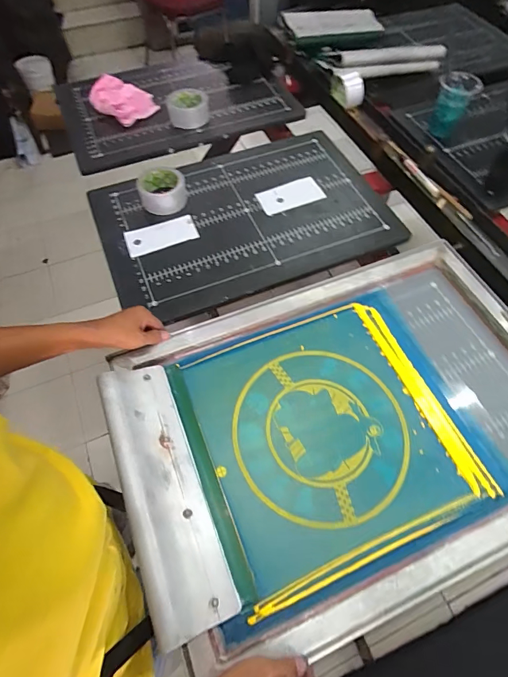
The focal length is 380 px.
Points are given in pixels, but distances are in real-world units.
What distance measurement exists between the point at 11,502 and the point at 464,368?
2.137 feet

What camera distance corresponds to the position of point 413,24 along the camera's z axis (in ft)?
4.434

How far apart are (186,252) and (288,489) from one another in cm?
48.9

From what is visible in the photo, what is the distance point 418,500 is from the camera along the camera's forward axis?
1.803 feet

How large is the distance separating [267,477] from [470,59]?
1483 mm

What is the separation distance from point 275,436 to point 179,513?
17.4 cm

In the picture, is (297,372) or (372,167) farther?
(372,167)

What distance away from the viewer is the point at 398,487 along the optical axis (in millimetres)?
558

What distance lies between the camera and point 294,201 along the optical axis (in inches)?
33.93

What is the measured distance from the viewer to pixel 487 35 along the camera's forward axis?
1265mm

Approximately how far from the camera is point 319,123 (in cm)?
103.8

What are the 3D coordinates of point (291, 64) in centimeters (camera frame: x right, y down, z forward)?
(12.3, -89.6, 123.1)

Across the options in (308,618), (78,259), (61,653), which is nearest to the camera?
(61,653)

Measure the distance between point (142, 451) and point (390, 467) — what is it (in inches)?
14.11

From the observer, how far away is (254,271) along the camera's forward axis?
76.0 centimetres

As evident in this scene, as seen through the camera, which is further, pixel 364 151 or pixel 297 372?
pixel 364 151

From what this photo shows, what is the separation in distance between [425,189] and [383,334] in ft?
1.351

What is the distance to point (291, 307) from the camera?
2.260 feet

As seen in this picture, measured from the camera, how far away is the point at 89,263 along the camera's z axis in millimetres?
2010

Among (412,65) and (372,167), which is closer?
(372,167)

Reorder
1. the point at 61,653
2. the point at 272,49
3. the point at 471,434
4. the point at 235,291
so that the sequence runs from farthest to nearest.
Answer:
the point at 272,49
the point at 235,291
the point at 471,434
the point at 61,653

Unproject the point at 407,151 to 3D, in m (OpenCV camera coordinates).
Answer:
(0.404, -0.496, 1.004)

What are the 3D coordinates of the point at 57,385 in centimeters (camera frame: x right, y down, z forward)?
(-80.7, 19.3, 157.3)
